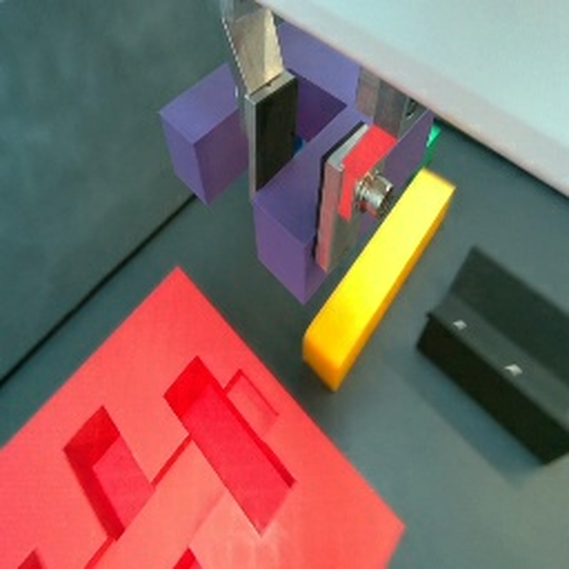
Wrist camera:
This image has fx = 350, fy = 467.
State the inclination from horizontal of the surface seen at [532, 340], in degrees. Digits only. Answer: 51
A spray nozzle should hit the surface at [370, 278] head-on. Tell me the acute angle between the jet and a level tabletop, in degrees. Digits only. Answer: 90
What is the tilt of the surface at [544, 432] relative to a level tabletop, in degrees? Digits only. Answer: 89
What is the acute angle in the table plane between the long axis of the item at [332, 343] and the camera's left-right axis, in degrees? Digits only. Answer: 49
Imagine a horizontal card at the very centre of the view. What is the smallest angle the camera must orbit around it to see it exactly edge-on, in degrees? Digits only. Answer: 56
